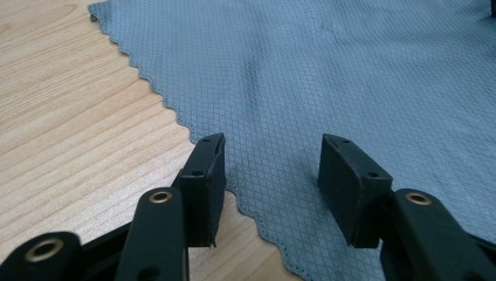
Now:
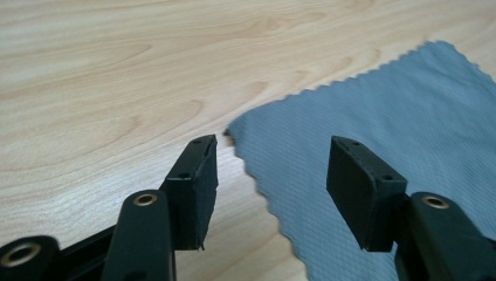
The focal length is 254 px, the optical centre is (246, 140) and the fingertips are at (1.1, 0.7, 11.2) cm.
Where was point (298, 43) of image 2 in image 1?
out of view
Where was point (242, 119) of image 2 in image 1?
[107, 5]
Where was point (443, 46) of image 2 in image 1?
out of view
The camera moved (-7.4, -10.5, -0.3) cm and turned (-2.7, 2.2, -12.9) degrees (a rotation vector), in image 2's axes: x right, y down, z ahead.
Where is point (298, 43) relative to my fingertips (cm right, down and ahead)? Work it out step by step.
Same point in image 1: out of view, so can't triangulate
Estimated depth ≈ 21.5 cm
Right of the camera = (x - centre x) × depth / focal length = (298 - 246) × 21.5 / 254 = 4.4 cm
Down from the camera = (y - centre y) × depth / focal length = (43 - 140) × 21.5 / 254 = -8.2 cm
From the fingertips = (right, down, depth) - fingertips = (4.4, -8.2, 21.5) - (1.1, 0.7, 11.2) = (3.3, -8.9, 10.3) cm
Is that point where the fingertips would close? no
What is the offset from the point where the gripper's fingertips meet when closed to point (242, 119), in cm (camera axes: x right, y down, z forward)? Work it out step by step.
Same point in image 1: (107, 5)
Lens distortion: small
Without the rotation = (107, 5) rotated by (2.7, -2.2, 12.9) degrees = (127, -44)
Shift in y = -44 - 119 = -163 px
Pixels from centre = -44 - 140 = -184 px
Depth = (focal length × move down - pixels from centre × move ahead) / shift = (254 × (-10.5) - (-184) × (-0.3)) / (-163) = (-2667 - 55.2) / (-163) = -2722.2 / (-163) = 16.7 cm
Right of the camera = (x - centre x) × depth / focal length = (242 - 246) × 16.7 / 254 = -0.3 cm
Down from the camera = (y - centre y) × depth / focal length = (119 - 140) × 16.7 / 254 = -1.4 cm
From the fingertips = (right, down, depth) - fingertips = (-0.3, -1.4, 16.7) - (1.1, 0.7, 11.2) = (-1.4, -2.1, 5.5) cm
Is that point where the fingertips would close? no
